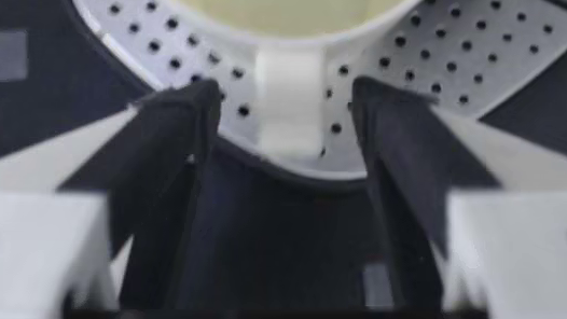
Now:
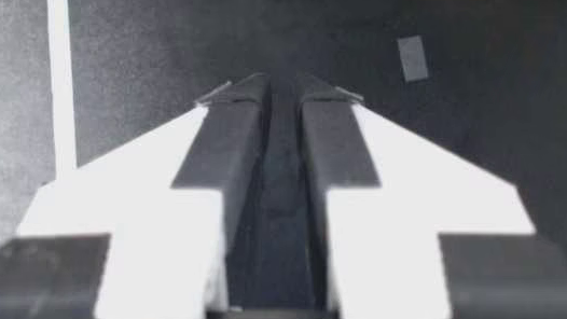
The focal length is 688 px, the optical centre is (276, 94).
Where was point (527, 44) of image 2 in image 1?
[261, 294]
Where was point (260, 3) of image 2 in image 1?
out of view
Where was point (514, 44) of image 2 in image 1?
[246, 292]
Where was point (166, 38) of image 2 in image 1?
out of view
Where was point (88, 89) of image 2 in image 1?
out of view
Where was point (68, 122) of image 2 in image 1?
out of view
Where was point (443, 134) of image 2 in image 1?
out of view
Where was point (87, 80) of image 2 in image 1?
out of view
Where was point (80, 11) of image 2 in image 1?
out of view
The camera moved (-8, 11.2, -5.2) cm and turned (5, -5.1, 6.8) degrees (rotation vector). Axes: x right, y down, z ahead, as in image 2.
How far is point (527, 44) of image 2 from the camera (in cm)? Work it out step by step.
Same point in image 1: (261, 294)
Lens distortion: small
Corrected for the turn = (261, 294) rotated by (-5, 5.1, -6.8) degrees = (351, 358)
Disparity in y = 358 − 44 = 314 px
Pixels from centre = 358 − 94 = 264 px
Depth = (focal length × move down − pixels from centre × move ahead) ÷ disparity = (688 × 11.2 − 264 × (-5.2)) ÷ 314 = (7705.6 − (-1372.8)) ÷ 314 = 9078.4 ÷ 314 = 28.9 cm
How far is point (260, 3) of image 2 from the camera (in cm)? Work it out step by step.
Same point in image 1: out of view, so can't triangulate
Depth by eye ≈ 30.4 cm
